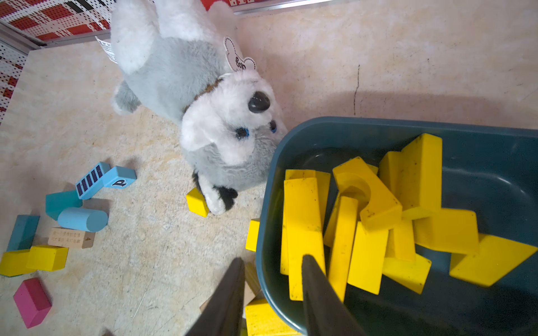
How far to go forward till I'm level with the fluffy grey plush toy at pixel (182,77)? about 5.4 inches
Sideways, where's the dark teal bin at pixel (490,156) compared to the fingertips? 7.5 inches to the right
Does the fluffy grey plush toy at pixel (182,77) lie on the left-hand or right-hand side of the gripper? left
find the forward offset of the dark teal bin at pixel (490,156) from the fingertips along the gripper's pointing direction about 3.5 inches
